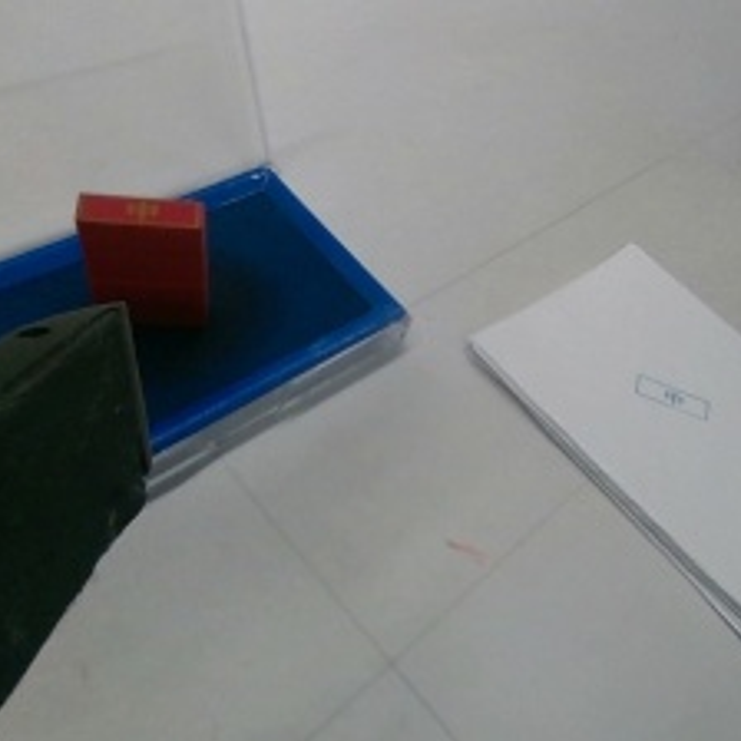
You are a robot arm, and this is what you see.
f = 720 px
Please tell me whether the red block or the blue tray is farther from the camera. the blue tray
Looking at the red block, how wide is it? 0.033m
